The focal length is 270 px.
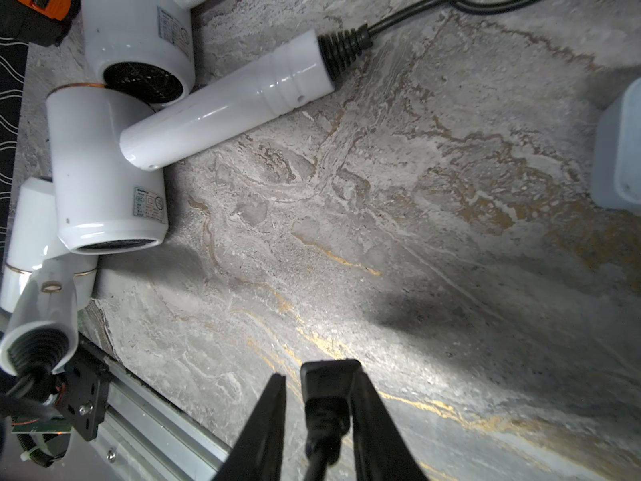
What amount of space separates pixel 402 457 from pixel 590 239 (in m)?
0.129

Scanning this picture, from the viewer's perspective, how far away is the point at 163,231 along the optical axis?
0.233 metres

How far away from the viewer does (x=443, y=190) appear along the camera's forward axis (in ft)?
0.491

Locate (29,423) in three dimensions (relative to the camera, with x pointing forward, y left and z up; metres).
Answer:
(0.301, 0.321, -0.189)

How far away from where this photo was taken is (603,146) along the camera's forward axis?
112mm

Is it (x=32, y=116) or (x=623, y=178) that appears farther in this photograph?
(x=32, y=116)

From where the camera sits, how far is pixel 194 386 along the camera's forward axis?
22.8 centimetres

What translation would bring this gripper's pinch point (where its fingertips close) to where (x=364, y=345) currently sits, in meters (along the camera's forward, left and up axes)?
(0.070, -0.026, -0.011)

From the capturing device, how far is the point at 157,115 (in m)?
0.205

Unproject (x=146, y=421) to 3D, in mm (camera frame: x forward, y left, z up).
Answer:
(252, 161, -157)

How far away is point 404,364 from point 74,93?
0.999ft

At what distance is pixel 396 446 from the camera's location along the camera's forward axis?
6.5 centimetres

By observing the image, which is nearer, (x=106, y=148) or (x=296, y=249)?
(x=296, y=249)

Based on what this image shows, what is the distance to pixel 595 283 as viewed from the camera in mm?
121

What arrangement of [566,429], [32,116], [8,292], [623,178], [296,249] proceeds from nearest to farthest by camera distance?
[623,178]
[566,429]
[296,249]
[8,292]
[32,116]

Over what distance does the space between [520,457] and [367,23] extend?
24.2cm

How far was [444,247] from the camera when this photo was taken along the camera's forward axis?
0.488 ft

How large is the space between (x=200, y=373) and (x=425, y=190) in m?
0.218

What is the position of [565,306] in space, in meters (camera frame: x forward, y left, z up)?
(0.126, -0.114, -0.029)

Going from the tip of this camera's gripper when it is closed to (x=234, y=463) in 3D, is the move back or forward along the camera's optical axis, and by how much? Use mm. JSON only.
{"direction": "back", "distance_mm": 36}

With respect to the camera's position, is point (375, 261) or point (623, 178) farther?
point (375, 261)

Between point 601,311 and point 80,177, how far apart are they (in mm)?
329

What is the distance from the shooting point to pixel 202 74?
239mm

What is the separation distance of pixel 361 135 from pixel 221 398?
212 mm

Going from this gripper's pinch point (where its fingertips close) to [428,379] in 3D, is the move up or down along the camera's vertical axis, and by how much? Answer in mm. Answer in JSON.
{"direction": "down", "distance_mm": 23}

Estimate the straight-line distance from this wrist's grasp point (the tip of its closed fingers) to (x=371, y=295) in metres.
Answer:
0.078

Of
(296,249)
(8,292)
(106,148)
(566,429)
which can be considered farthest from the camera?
(8,292)
